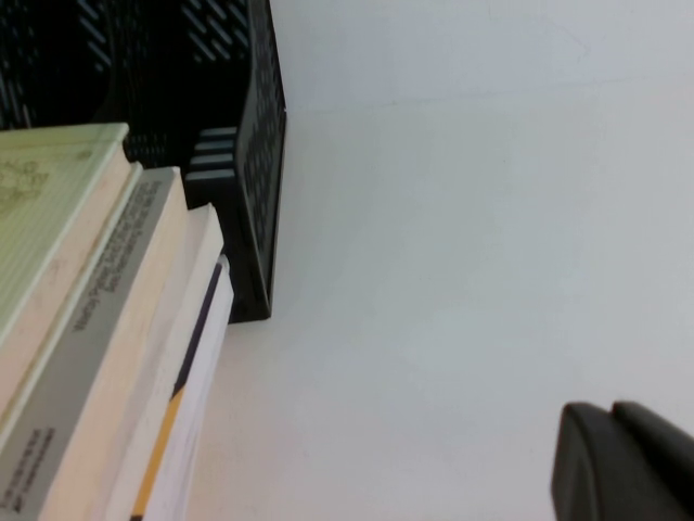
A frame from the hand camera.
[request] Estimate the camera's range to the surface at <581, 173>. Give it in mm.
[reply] 472 millimetres
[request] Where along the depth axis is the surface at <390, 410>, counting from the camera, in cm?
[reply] 32.2 centimetres
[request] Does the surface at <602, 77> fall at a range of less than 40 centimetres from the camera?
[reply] no
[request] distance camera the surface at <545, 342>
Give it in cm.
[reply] 34.8 centimetres
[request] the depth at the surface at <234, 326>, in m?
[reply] 0.380 metres
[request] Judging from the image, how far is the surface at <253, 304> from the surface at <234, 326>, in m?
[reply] 0.018 metres
